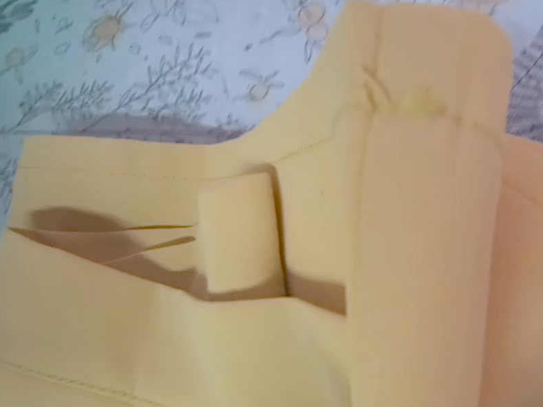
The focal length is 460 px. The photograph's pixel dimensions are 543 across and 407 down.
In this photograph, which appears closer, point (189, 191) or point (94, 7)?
point (189, 191)

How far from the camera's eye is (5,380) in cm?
21.0

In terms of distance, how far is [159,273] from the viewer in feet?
0.628

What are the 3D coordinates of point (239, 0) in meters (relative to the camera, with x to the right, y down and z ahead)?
(-0.011, -0.089, 0.248)

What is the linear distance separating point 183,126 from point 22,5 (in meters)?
0.122

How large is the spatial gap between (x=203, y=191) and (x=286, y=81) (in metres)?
0.062

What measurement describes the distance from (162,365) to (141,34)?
16.0cm

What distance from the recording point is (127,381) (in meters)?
0.173

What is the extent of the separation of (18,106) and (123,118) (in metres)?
0.059

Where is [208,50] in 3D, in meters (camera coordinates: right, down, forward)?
(-0.025, -0.065, 0.244)

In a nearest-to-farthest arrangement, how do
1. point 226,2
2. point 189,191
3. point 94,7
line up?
1. point 189,191
2. point 226,2
3. point 94,7

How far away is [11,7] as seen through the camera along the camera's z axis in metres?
0.301

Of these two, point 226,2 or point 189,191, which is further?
point 226,2

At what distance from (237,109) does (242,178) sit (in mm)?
52

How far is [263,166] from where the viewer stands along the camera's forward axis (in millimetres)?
189

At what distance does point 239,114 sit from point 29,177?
0.314 ft

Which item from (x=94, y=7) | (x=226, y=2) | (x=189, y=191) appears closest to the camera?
(x=189, y=191)

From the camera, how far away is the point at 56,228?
9.18 inches

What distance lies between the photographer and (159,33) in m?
0.258

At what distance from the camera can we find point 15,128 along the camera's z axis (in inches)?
10.61

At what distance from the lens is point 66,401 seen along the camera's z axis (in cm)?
18.9

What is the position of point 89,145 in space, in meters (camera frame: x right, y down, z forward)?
(-0.074, -0.021, 0.238)
